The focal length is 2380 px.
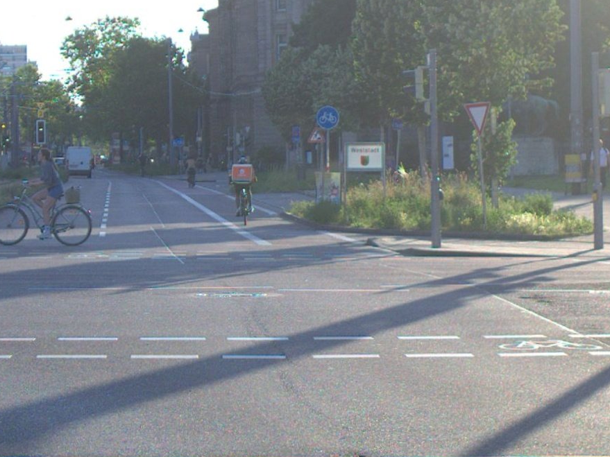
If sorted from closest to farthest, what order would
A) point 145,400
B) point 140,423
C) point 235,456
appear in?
point 235,456, point 140,423, point 145,400

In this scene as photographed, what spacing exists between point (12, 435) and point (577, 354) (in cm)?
658

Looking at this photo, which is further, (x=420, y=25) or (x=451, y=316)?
(x=420, y=25)

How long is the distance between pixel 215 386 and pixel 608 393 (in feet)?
8.63

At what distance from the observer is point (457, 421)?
14.1 meters

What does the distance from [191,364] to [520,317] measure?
556cm

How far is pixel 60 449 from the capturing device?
12.4 m

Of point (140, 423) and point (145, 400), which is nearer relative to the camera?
point (140, 423)

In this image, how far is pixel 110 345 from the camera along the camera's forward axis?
19.4 metres

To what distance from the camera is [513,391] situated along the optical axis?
15798 mm

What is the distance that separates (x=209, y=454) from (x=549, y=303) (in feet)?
41.7

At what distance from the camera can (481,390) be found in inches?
626

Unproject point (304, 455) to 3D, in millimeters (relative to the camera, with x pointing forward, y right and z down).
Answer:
(12199, -4, 1157)

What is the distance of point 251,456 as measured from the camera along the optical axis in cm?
1222

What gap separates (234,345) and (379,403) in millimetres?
4736

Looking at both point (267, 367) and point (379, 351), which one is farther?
point (379, 351)

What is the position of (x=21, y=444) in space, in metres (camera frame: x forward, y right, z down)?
(12.59, -1.51, 1.14)

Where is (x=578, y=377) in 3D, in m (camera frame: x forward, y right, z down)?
(16.65, 1.89, 1.03)

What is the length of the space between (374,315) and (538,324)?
6.51 feet

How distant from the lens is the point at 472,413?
14206 millimetres

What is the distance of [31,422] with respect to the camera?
45.2 ft

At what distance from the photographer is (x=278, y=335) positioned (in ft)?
67.4

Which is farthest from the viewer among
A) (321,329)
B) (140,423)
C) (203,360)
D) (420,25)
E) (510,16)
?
(420,25)
